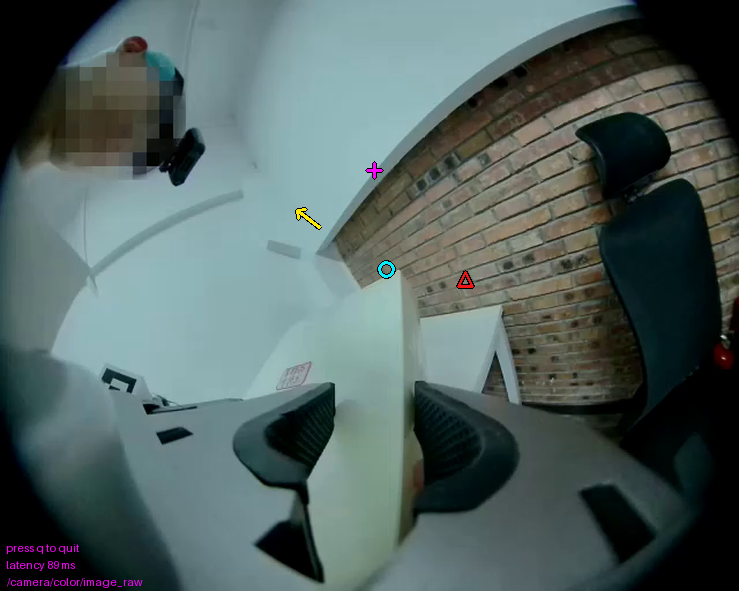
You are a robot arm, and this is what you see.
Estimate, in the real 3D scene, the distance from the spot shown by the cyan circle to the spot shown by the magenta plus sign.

55.6 centimeters

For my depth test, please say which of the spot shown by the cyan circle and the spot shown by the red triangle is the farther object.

the spot shown by the cyan circle

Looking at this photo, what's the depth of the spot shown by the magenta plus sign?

56.0 centimeters

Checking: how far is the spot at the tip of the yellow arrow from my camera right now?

103.7 centimeters

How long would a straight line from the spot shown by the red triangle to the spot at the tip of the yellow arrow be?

107.9 centimeters

